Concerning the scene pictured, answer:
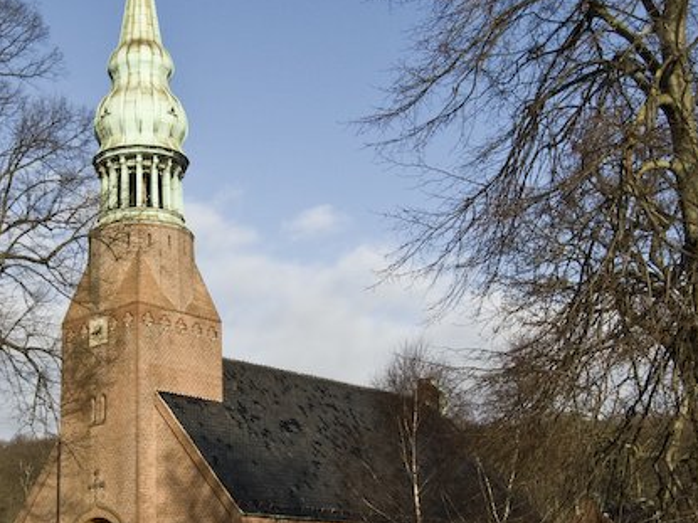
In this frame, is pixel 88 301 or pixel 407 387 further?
pixel 407 387

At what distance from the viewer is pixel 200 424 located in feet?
105

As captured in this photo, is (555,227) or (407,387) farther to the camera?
(407,387)

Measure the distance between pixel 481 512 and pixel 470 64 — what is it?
26749 millimetres

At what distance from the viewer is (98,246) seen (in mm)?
33271

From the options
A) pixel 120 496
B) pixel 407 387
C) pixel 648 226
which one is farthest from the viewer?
pixel 407 387

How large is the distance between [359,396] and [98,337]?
1073 cm

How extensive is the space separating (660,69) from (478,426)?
158 inches

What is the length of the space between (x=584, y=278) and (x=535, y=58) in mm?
2526

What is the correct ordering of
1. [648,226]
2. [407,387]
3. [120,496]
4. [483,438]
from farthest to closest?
[407,387], [120,496], [483,438], [648,226]

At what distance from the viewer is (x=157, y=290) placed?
3277 centimetres

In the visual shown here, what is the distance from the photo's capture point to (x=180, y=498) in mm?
30644

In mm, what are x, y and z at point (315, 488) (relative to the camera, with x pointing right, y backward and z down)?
(-976, -33062, 6479)

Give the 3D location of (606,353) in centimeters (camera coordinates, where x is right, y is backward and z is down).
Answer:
(221, -1050, 82)

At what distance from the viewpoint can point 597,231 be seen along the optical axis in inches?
422

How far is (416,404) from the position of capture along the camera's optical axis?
27345 mm

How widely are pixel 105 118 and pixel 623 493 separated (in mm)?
24929

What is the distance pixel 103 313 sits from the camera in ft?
108

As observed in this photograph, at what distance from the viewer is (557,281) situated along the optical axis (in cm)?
1101

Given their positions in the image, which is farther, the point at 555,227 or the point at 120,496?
the point at 120,496

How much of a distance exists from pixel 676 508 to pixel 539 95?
409 cm

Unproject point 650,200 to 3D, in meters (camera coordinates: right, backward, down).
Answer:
(2.48, -10.18, -0.50)

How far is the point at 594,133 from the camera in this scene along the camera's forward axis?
10.8 meters
